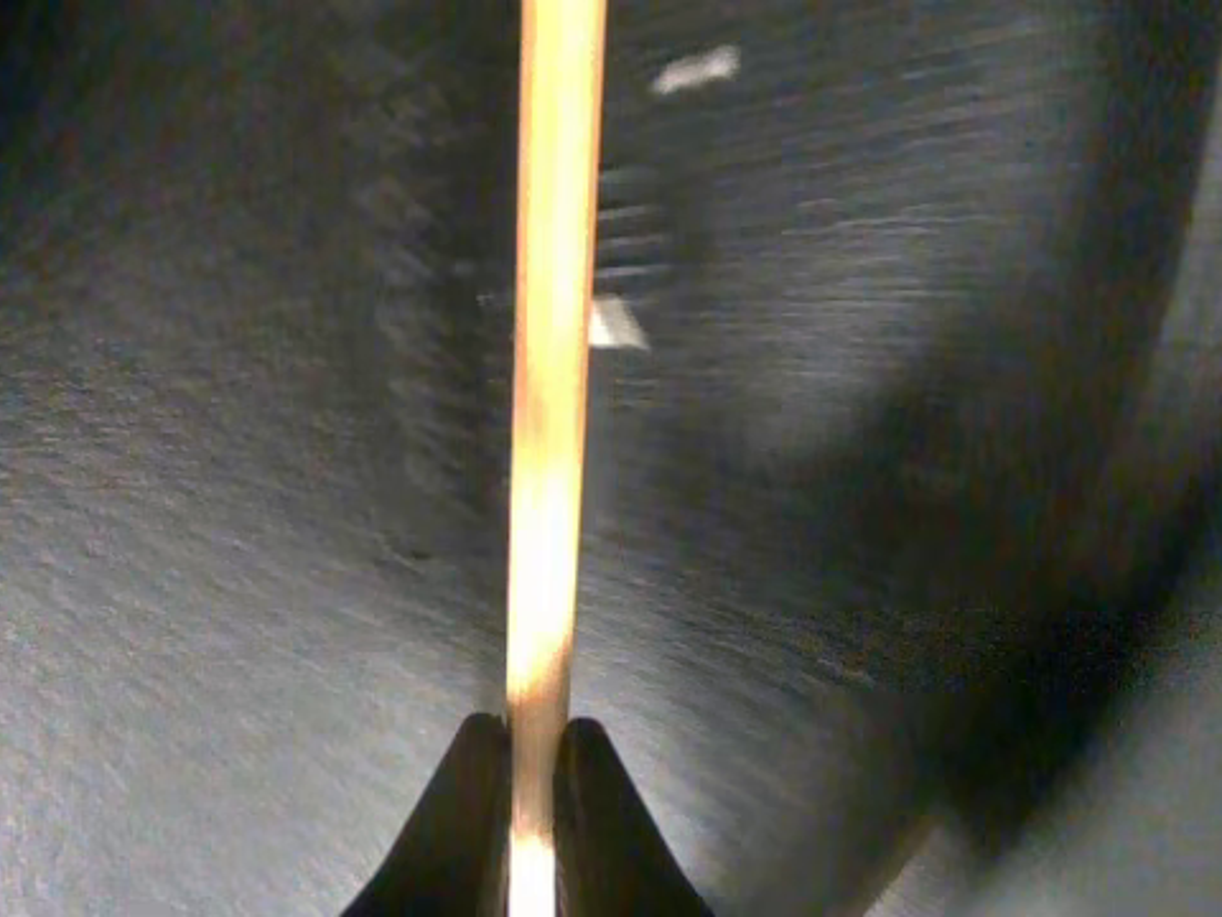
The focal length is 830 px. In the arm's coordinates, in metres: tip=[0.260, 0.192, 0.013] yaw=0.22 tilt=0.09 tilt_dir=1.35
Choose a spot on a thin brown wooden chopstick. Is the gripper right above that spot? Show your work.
Thin brown wooden chopstick: pixel (556, 383)
Where the gripper would land: (528, 760)
Error right in the picture ≈ 0.004 m
Error up in the picture ≈ 0.043 m
Picture right, in the arm's axes = (cos(yaw), sin(yaw)) = (cos(0.22), sin(0.22)) = (0.976, 0.218)
Picture up, in the arm's axes = (-sin(yaw), cos(yaw)) = (-0.218, 0.976)
Move = error right * picture right + error up * picture up = 0.004 * (0.976, 0.218) + 0.043 * (-0.218, 0.976) = (-0.005, 0.043) m
New position = tip + move = (0.260, 0.192) + (-0.005, 0.043) = (0.255, 0.235) m
Distance to move = sqrt((-0.005)^2 + 0.043^2) = 0.043 m
Lined up (within 0.02 m)? 0.043 >= 0.02, so no
